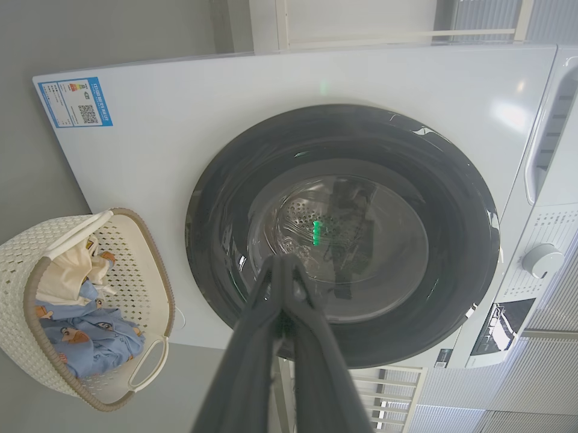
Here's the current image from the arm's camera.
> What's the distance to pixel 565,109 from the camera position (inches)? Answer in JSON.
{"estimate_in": 12.9}
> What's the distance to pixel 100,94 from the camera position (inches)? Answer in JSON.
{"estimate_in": 16.0}
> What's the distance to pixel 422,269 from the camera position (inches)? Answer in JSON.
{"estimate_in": 18.7}
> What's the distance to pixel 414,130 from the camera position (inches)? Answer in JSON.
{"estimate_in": 13.3}
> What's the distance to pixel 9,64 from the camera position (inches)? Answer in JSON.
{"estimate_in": 15.6}
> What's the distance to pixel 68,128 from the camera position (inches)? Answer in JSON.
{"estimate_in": 17.4}
